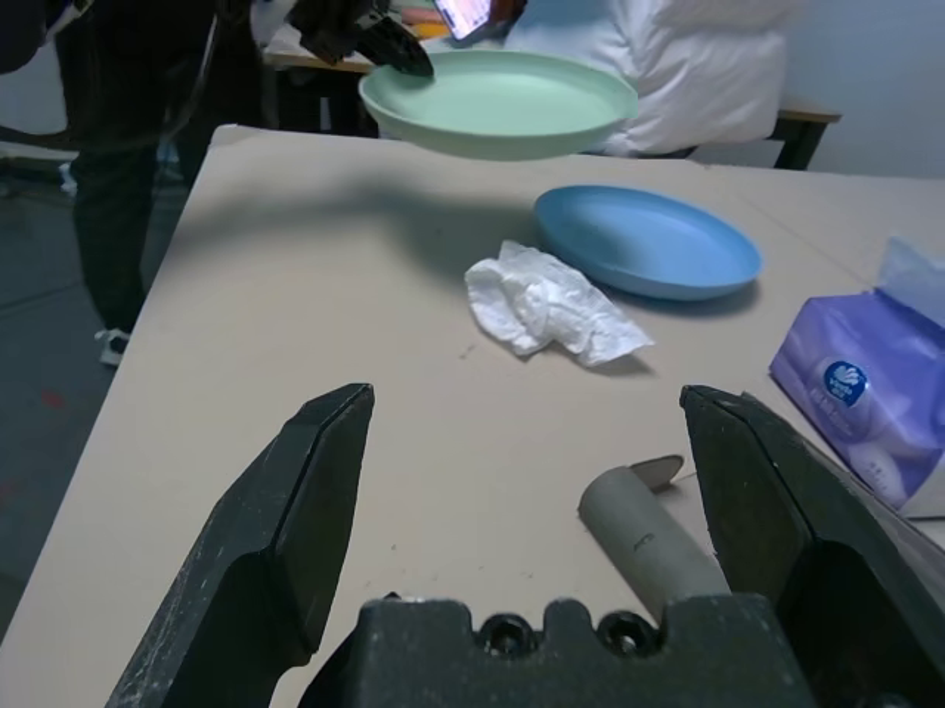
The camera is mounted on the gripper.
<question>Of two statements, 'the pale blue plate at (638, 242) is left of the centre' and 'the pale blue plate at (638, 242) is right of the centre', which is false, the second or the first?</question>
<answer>the first</answer>
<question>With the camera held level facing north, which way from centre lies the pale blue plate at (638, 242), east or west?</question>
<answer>east</answer>
